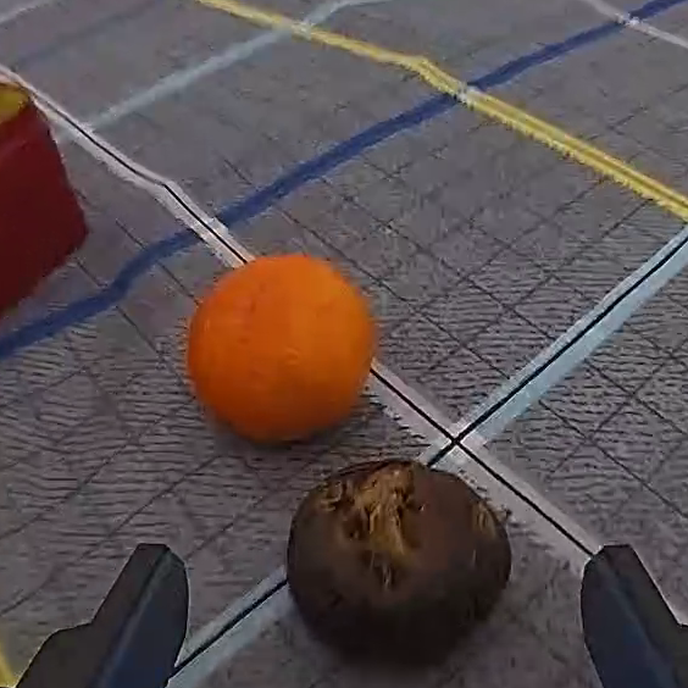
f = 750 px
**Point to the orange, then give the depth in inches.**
(281, 348), 5.9 inches

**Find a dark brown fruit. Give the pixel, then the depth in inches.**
(397, 558), 4.7 inches

